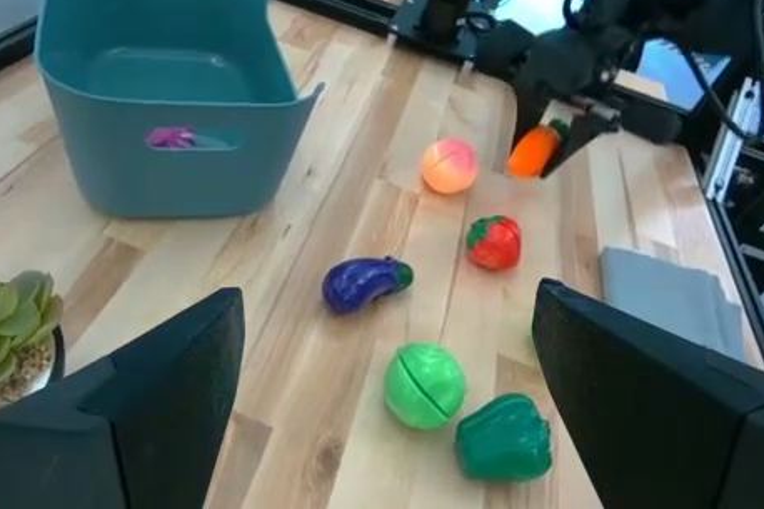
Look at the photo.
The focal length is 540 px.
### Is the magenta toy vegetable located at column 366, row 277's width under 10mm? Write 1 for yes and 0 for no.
0

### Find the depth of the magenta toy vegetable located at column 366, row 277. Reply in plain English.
382mm from the camera.

